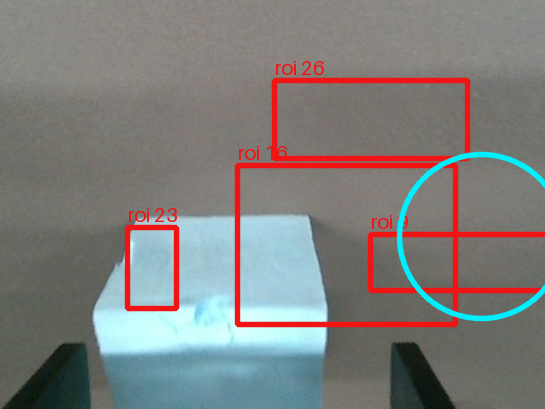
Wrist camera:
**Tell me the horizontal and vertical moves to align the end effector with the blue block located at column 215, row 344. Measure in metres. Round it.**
left 0.00 m / up 0.02 m

